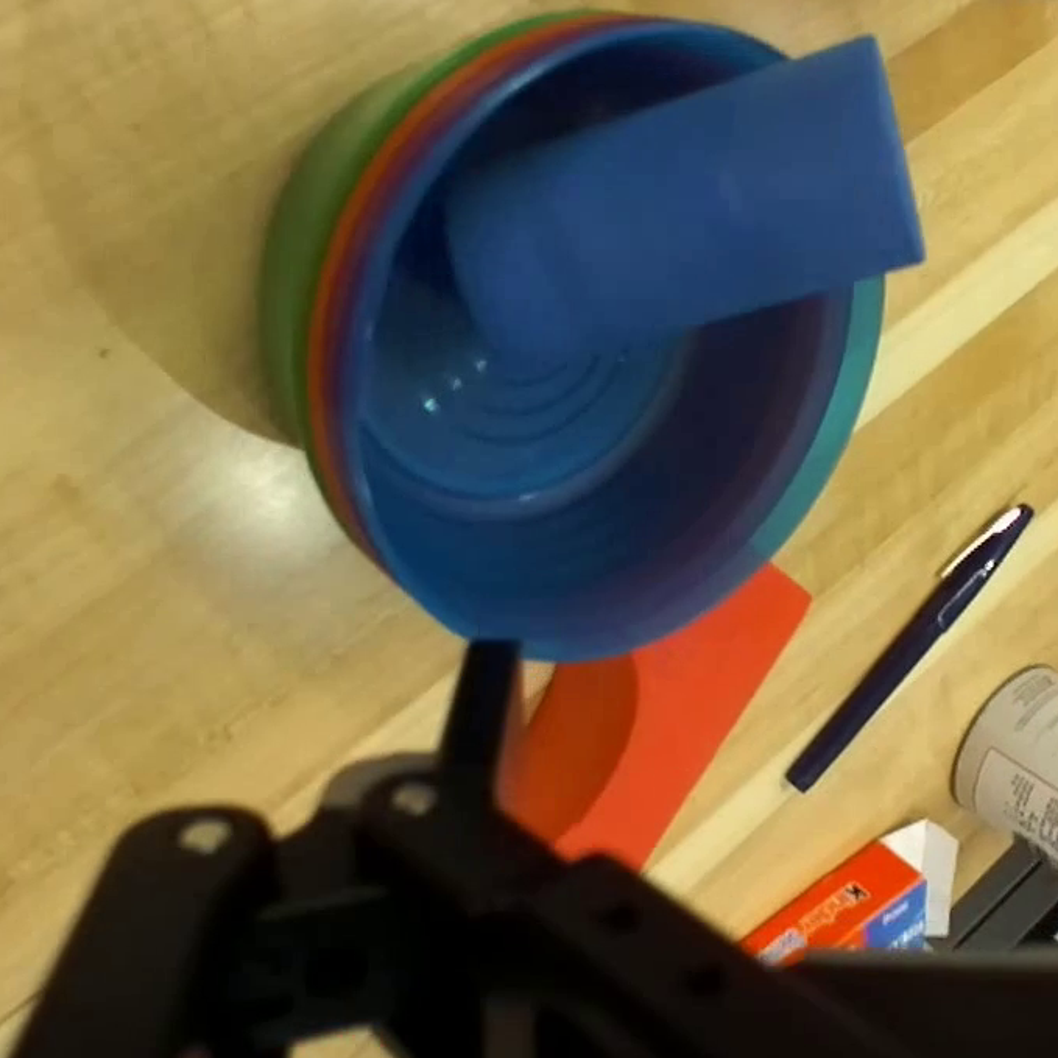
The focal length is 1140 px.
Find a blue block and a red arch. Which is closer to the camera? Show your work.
Blue block: at (709, 203), depth ~ 18.7 cm
Red arch: at (709, 700), depth ~ 30.9 cm
Depths: 18.7 < 30.9
Closer to the camera: blue block
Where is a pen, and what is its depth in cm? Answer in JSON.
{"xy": [913, 645], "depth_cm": 42.5}
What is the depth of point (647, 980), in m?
0.083
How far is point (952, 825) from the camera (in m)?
0.525
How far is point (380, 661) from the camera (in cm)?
28.0
